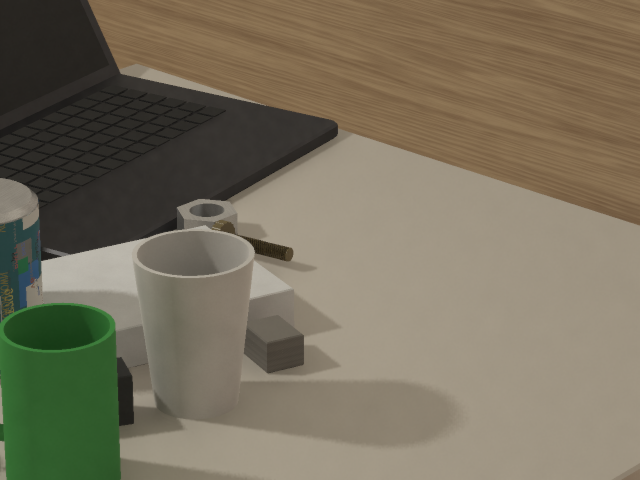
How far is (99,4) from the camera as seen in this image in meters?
4.598

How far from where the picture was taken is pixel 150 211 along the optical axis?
1.778 metres

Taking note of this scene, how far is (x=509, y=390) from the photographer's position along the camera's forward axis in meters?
1.544

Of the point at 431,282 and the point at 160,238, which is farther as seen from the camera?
the point at 431,282

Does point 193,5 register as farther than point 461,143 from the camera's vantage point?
Yes

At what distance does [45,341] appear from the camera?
4.714 ft

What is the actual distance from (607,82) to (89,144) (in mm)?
2407

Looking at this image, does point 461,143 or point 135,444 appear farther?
point 461,143

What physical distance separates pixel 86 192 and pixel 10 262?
0.287 meters

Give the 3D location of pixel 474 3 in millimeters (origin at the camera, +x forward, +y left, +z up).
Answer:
(4603, -284, 435)

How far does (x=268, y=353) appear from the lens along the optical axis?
155.9 cm

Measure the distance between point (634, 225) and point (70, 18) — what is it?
51.6cm

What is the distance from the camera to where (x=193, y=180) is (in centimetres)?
183.2

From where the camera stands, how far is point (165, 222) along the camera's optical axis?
69.41 inches

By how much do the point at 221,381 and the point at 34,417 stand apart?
150mm

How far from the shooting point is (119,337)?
1560 mm

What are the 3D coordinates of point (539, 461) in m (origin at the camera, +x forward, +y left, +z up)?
(1.459, -0.128, -0.129)
